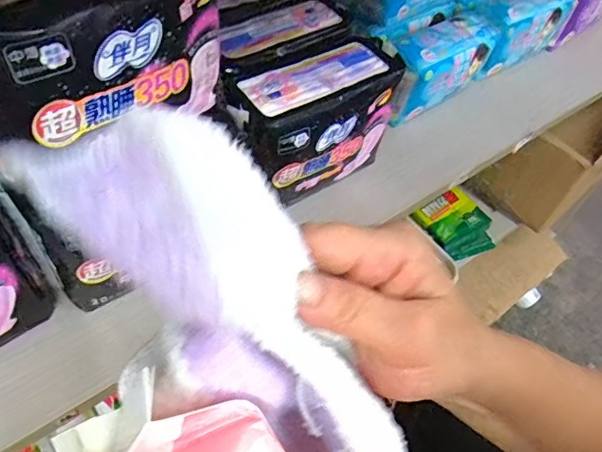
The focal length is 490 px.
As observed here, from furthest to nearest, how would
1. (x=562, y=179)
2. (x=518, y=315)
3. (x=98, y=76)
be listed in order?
1. (x=518, y=315)
2. (x=562, y=179)
3. (x=98, y=76)

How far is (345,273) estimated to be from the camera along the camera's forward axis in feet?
0.648

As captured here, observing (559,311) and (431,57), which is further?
(559,311)

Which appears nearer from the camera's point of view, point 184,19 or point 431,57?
point 184,19

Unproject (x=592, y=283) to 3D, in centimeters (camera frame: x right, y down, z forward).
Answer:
(84.0, 16.7, 140.4)

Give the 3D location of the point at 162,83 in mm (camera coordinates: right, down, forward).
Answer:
(-89, -91, 312)

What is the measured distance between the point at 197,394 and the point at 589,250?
1536mm

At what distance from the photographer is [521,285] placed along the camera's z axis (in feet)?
3.225

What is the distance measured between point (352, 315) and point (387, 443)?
0.074 metres

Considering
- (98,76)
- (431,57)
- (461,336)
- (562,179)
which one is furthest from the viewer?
(562,179)

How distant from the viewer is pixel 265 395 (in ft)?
0.676

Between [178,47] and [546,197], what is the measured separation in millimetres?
788

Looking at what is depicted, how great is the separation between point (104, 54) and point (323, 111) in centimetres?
20.0

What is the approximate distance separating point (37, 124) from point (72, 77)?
3.4cm

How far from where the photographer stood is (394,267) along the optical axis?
19.5cm

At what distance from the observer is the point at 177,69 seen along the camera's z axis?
316 millimetres

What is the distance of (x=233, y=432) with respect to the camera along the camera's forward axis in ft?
0.620

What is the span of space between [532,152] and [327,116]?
582 mm

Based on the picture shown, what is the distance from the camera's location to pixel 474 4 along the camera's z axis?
0.650 metres

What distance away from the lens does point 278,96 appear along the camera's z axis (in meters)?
0.413

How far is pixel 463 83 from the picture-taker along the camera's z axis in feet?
1.966

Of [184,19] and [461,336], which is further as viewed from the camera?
[184,19]

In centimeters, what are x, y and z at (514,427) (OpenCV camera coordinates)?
(10.6, 9.9, 24.1)
